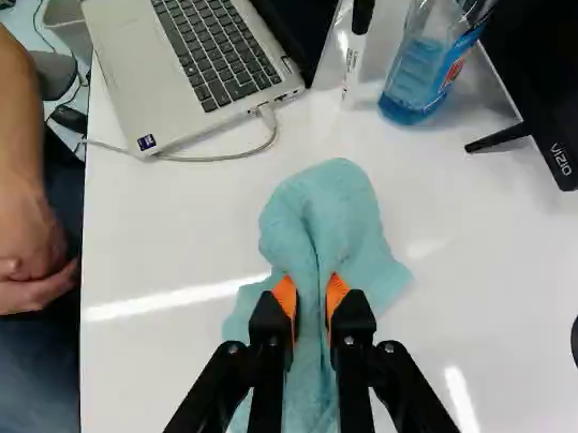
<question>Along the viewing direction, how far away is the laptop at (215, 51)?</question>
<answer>About 35.8 centimeters from the camera.</answer>
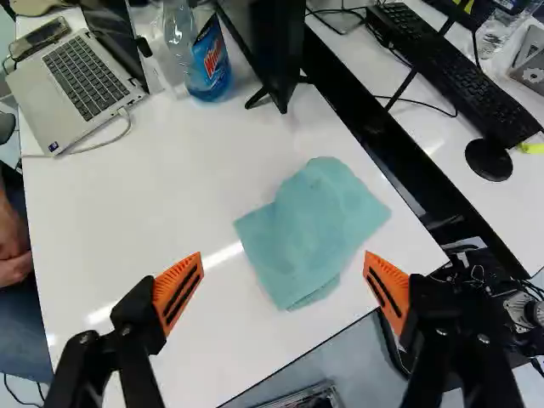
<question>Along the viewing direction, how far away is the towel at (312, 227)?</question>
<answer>About 31.8 centimeters from the camera.</answer>
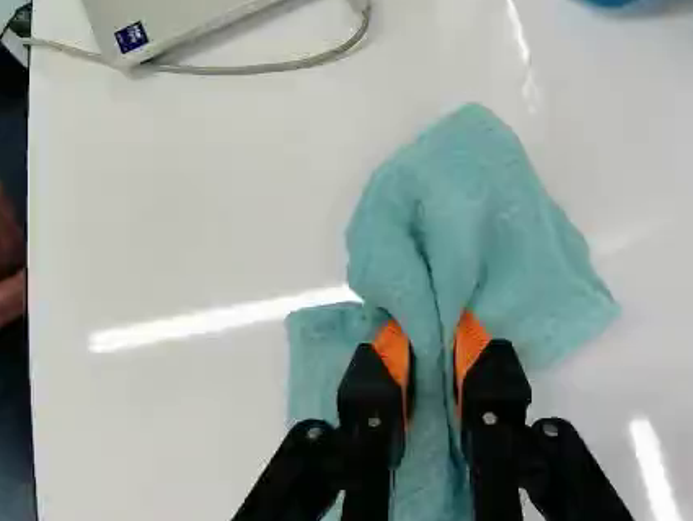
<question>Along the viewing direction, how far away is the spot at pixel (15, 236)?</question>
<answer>About 44.5 centimeters from the camera.</answer>
